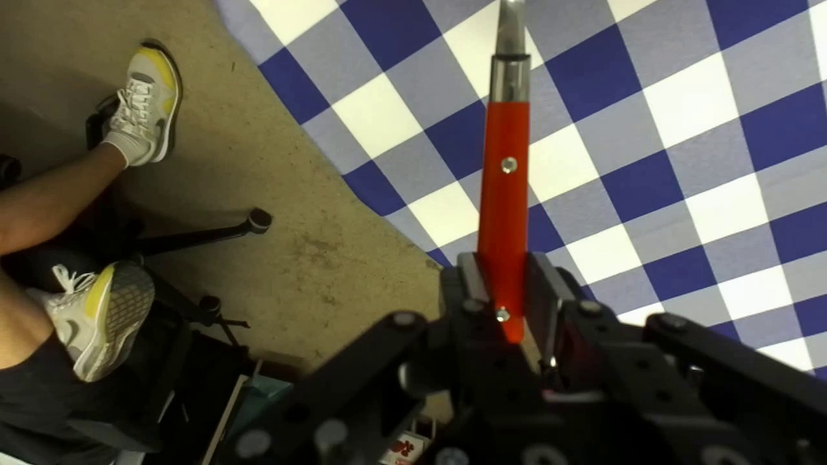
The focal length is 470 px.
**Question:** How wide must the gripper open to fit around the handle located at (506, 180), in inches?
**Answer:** 0.6

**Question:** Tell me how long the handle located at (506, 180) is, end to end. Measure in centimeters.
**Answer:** 6.8

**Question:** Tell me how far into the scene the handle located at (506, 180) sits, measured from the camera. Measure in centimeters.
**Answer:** 15.5

